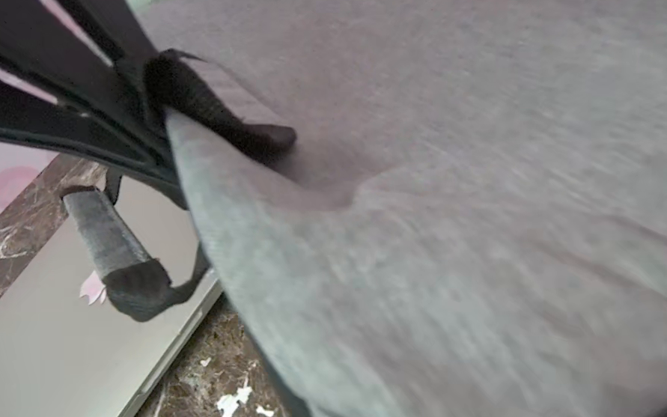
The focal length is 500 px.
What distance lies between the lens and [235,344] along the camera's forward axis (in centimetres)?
29.7

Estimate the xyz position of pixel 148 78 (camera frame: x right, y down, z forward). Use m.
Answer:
(-0.042, -0.028, 0.129)

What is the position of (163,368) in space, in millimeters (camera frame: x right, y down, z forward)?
(-96, 88, 299)

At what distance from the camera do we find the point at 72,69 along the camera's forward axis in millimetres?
124

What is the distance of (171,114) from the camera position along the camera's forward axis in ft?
0.436

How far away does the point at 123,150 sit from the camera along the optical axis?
14.4 centimetres

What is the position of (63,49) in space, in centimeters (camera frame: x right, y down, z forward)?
(-5.8, -3.2, 12.3)

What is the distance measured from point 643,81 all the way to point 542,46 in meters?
0.036

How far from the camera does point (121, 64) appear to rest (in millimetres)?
130

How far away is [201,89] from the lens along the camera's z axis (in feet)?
0.438

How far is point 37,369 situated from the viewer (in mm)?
356

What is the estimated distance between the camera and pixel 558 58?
0.505ft

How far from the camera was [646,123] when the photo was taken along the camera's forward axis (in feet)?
0.391
